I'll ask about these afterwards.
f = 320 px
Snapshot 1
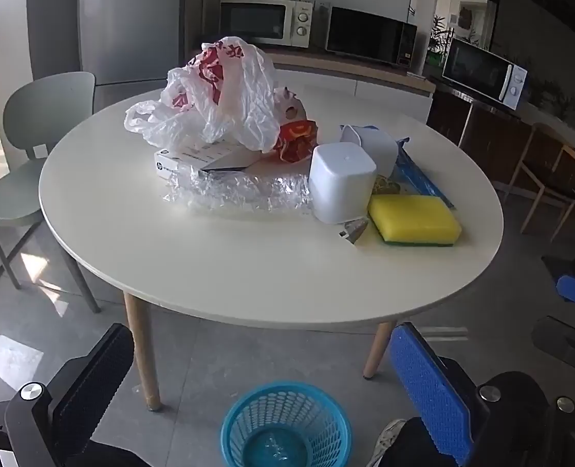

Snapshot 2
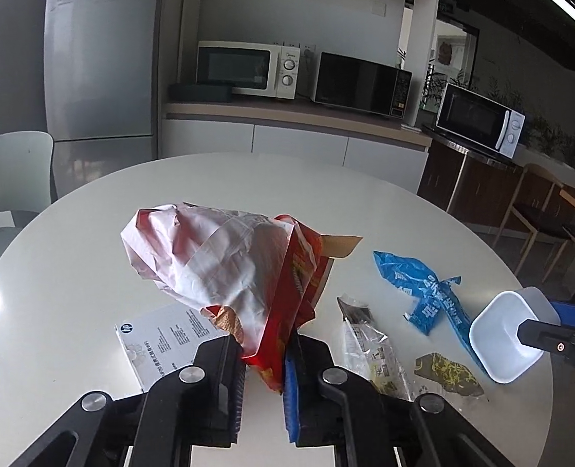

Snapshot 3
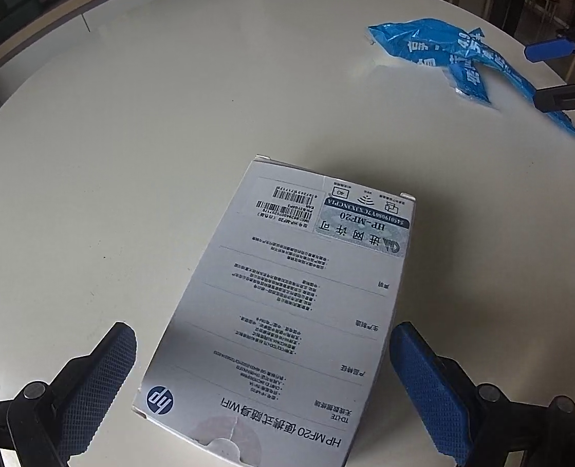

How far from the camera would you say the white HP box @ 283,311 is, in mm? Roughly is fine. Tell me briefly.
101 millimetres or so.
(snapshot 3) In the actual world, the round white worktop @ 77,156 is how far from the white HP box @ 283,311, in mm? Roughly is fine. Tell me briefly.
I'd say 204 millimetres.
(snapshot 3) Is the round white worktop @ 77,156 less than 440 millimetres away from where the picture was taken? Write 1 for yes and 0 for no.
1
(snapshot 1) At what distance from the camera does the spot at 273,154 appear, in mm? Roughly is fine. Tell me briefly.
The camera is 417 millimetres from the spot at 273,154.
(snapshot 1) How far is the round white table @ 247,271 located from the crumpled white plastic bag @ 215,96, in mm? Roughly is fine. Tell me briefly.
It's about 180 millimetres.
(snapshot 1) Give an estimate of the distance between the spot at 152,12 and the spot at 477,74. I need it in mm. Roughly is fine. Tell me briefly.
I get 1565 millimetres.
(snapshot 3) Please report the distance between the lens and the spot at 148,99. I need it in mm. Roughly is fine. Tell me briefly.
The camera is 224 millimetres from the spot at 148,99.
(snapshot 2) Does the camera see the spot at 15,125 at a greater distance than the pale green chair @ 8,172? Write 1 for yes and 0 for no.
1
